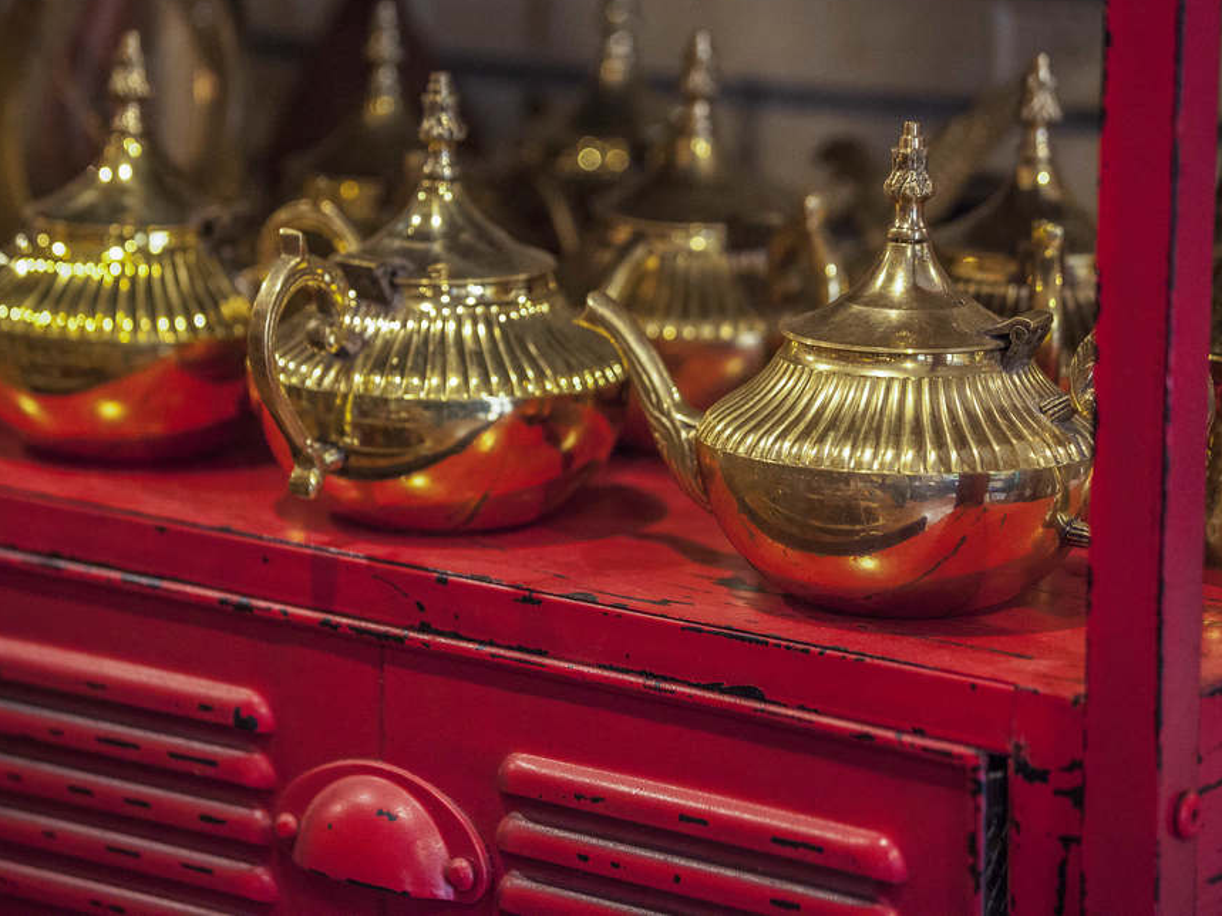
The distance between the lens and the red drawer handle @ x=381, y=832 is 46.2 inches.
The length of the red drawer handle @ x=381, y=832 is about 3.4 inches.
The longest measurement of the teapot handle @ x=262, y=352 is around 4.1 inches.
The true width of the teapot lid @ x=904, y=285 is 3.3 inches.
